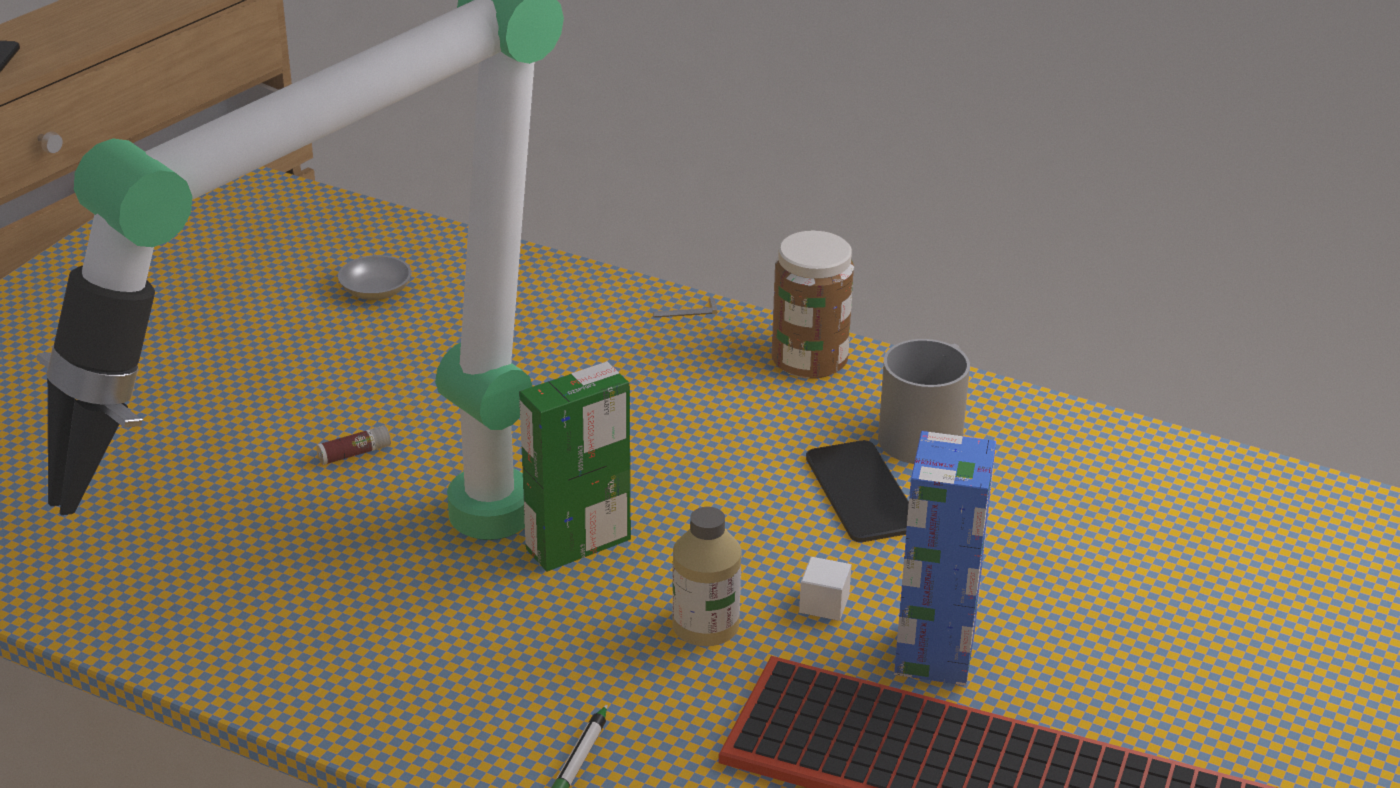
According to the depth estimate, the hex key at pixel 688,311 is 2.32 m from the camera.
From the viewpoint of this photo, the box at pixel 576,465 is 1.92 m away.
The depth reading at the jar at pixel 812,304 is 2.17 m.
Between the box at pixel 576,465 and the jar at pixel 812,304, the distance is 0.37 m.
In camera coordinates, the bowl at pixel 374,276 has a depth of 2.38 m.
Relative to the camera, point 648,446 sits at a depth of 2.13 m.
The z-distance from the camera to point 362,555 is 1.98 m.
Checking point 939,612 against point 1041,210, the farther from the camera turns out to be point 1041,210.
